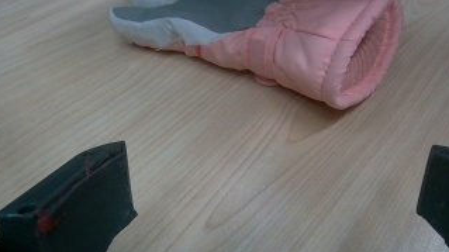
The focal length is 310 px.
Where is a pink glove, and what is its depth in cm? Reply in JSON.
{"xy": [303, 31], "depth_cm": 15.6}
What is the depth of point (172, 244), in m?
0.126
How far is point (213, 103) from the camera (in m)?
0.181
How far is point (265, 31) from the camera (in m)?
0.168
